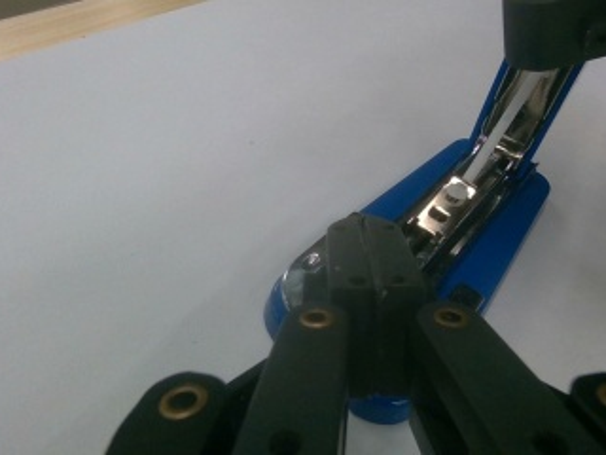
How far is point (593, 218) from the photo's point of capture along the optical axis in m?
0.178

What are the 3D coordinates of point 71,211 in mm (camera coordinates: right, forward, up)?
(-89, 161, 6)

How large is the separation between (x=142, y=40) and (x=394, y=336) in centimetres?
25.1

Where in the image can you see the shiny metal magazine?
(514, 112)

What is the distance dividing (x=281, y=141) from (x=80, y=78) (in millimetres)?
116

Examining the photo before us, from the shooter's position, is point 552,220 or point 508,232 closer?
point 508,232

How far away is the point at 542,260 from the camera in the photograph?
16.0 cm

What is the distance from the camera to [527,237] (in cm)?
16.8

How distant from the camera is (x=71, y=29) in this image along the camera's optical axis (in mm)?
298

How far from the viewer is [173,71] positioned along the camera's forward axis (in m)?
0.234

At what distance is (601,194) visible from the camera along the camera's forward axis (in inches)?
7.47

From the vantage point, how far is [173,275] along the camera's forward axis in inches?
5.70

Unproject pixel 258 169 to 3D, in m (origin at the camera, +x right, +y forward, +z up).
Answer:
(-0.020, 0.184, 0.026)

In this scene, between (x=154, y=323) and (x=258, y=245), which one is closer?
(x=154, y=323)

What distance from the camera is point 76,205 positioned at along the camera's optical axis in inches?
6.42

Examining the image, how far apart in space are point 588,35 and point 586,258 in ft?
0.313

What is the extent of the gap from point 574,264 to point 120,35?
27.5 centimetres

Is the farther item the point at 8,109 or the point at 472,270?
the point at 8,109
